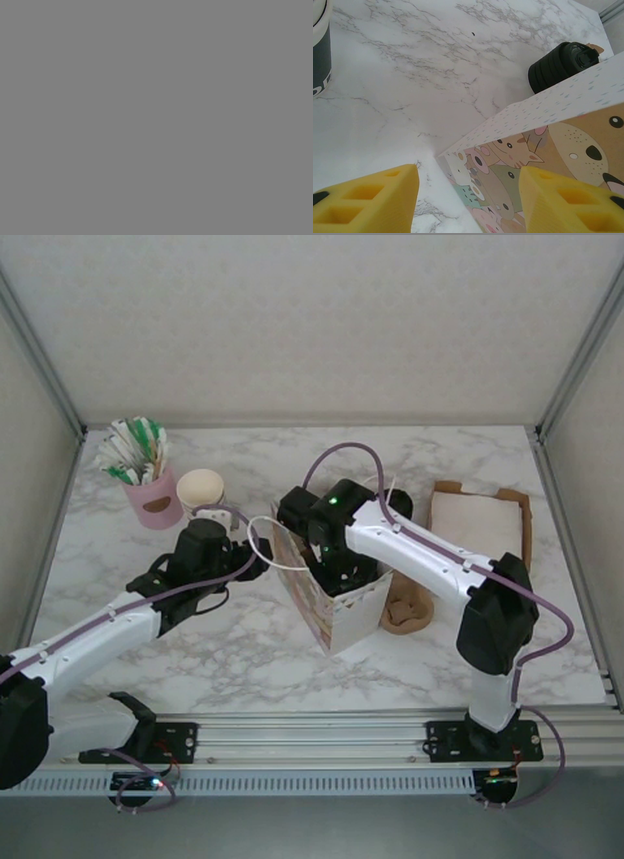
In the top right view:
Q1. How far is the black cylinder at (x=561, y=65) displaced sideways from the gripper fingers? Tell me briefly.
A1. It comes to 14.2 cm to the right.

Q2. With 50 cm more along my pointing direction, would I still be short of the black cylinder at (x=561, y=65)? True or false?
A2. False

